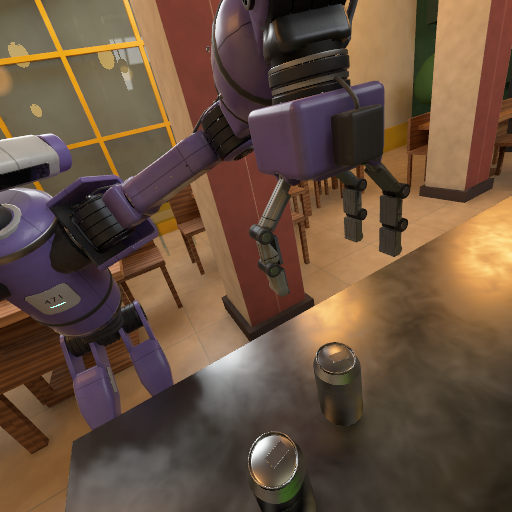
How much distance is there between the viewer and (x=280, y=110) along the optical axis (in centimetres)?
19.9

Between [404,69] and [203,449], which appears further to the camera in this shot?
[404,69]

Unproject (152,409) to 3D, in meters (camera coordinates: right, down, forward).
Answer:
(-0.191, 0.283, 0.503)

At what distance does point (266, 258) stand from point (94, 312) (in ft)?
2.362

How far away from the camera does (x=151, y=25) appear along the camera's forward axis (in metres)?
1.189

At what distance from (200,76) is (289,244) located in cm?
99.4

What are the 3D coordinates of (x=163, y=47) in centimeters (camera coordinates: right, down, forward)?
(-39.4, -88.9, 116.4)

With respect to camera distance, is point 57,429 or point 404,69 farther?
point 404,69

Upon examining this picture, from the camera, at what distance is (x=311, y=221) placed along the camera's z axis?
3.430 meters

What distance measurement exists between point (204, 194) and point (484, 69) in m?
2.858

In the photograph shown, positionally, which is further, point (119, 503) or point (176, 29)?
point (176, 29)

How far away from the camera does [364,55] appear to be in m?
4.869

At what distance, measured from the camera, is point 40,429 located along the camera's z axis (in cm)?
161.4

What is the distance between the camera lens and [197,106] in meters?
1.222

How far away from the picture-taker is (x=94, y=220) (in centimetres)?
58.8

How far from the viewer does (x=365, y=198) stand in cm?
371.6

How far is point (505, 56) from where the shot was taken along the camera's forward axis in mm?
2536

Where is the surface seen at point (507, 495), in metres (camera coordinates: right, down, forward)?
(0.283, 0.270, 0.308)

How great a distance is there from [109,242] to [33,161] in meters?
0.200

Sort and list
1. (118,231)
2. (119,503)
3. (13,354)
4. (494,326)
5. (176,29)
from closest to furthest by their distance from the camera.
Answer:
(119,503) → (494,326) → (118,231) → (176,29) → (13,354)

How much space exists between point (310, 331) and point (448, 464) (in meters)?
0.291

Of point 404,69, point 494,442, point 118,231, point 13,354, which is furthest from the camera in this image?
point 404,69

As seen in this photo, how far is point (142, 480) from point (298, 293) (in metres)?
1.568
